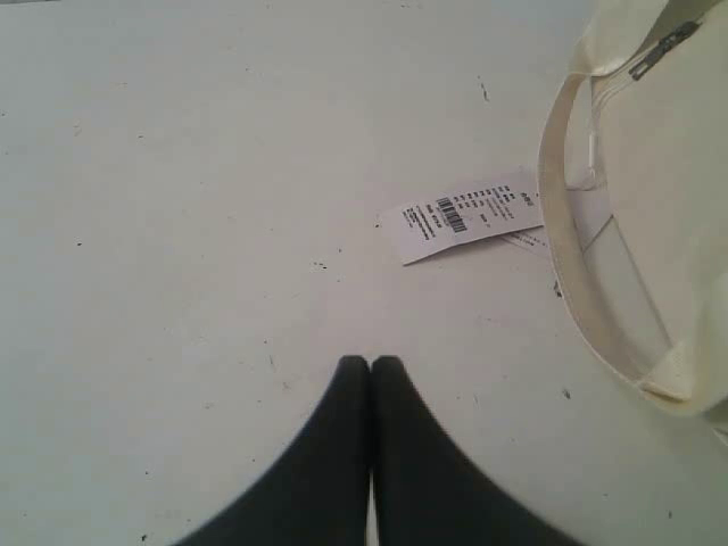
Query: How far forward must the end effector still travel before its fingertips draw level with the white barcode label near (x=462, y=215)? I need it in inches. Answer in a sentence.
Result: Looking down the gripper's axis, the fingertips are behind the white barcode label near (x=462, y=215) by 9.3 in.
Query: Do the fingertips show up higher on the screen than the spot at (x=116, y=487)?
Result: Yes.
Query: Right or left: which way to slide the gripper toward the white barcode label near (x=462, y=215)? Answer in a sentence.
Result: To line up with the white barcode label near (x=462, y=215), the gripper must shift right.
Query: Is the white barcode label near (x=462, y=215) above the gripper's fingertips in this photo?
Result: Yes.
